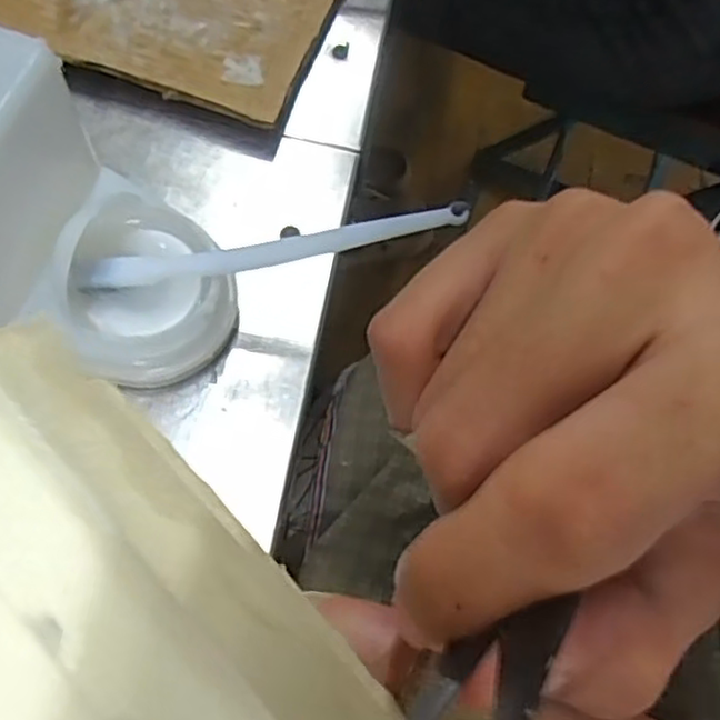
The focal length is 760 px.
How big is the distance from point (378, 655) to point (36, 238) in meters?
0.25

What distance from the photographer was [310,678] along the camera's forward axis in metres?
0.09

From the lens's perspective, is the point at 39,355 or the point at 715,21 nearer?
the point at 39,355

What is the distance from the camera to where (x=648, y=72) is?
24.87 inches

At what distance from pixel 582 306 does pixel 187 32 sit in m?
0.35

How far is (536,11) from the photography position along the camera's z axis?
0.62 m

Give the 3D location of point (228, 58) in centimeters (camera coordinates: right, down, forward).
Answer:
(-6.8, -15.7, 39.4)

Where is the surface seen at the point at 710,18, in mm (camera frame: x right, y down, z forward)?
(271, -264, 586)

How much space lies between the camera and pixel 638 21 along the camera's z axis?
603 mm

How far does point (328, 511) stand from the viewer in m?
0.45

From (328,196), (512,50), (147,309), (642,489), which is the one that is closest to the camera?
(642,489)

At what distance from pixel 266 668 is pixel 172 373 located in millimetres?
258

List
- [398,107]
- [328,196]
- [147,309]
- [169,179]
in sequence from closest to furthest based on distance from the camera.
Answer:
[147,309] < [169,179] < [328,196] < [398,107]

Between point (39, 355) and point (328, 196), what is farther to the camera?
point (328, 196)

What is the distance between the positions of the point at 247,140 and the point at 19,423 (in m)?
0.35

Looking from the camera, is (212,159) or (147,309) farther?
(212,159)

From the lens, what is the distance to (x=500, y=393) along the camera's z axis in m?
0.12

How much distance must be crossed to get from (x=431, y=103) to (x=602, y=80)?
0.72m

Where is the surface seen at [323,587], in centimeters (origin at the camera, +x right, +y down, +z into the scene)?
(-2.1, 13.3, 44.3)

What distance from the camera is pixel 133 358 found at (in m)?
0.32

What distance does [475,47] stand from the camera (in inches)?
26.23

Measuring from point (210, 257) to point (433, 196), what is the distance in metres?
1.15

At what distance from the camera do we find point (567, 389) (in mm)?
115
